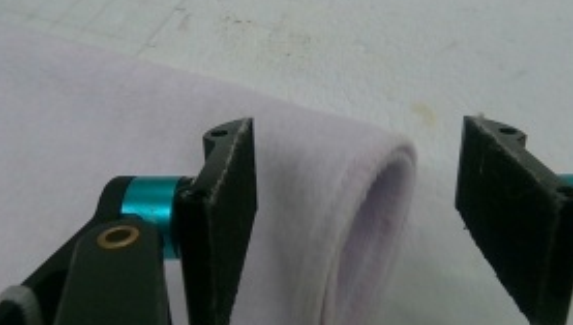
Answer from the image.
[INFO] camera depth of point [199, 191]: 75 mm.
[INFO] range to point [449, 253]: 126 mm.
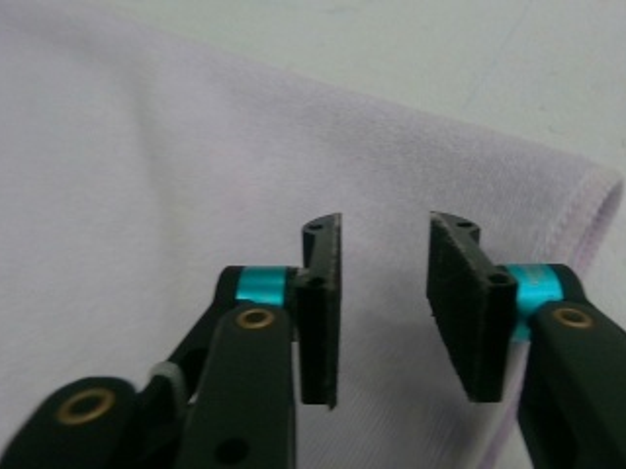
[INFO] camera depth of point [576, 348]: 58 mm.
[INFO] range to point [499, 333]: 70 mm.
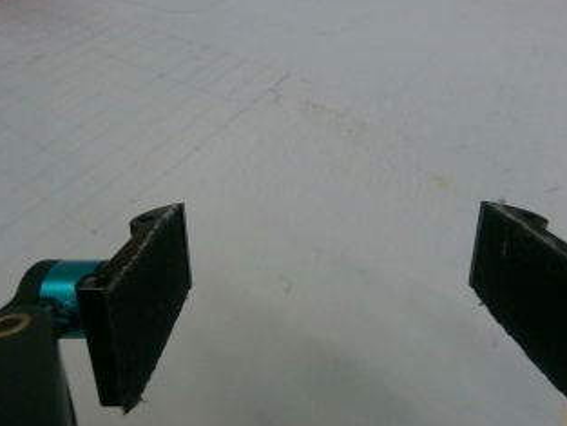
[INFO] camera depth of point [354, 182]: 202 mm.
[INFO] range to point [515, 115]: 234 mm.
